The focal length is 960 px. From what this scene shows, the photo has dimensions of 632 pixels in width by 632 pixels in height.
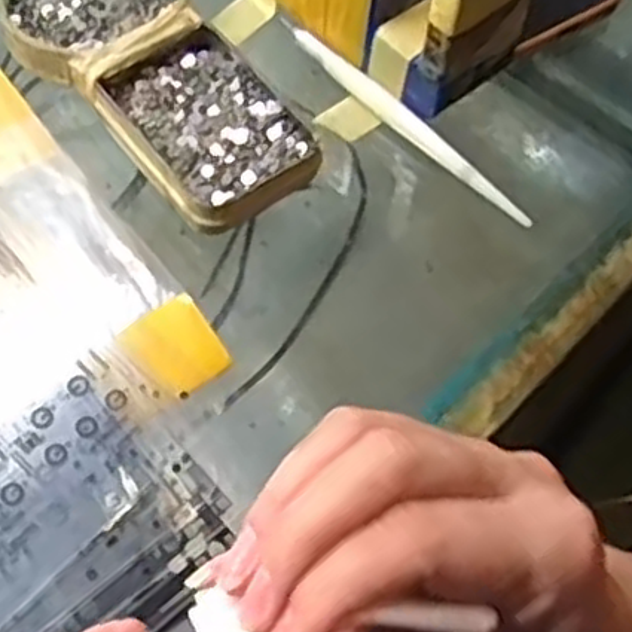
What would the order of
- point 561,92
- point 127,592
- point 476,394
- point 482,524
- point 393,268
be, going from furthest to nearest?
1. point 561,92
2. point 393,268
3. point 476,394
4. point 127,592
5. point 482,524

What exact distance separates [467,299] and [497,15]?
0.751 ft

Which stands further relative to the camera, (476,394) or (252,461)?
(252,461)

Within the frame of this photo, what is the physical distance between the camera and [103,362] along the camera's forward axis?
0.329 metres

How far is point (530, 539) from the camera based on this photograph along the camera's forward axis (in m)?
0.224

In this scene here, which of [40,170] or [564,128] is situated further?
[564,128]

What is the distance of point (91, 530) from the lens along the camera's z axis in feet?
0.993

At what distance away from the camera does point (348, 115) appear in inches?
16.15

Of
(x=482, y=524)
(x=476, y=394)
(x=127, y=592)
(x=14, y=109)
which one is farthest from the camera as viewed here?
(x=14, y=109)

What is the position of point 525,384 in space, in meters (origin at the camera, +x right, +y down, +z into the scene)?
(0.076, 0.025, 0.354)

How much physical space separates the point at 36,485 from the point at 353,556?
134 millimetres

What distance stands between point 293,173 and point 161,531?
0.147 meters

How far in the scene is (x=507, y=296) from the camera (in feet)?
1.899

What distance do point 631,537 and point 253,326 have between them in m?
0.788

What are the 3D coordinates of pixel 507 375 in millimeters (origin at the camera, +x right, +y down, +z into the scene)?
(70, 22, 356)

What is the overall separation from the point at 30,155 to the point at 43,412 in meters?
0.112

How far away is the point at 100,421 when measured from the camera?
1.046ft

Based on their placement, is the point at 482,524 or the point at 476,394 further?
the point at 476,394

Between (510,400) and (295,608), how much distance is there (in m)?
0.159

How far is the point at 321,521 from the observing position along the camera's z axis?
21.8cm

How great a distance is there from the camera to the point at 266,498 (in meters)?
0.234

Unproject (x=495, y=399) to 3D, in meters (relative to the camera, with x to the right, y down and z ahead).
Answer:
(0.065, 0.030, 0.351)

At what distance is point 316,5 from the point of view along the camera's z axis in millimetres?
416
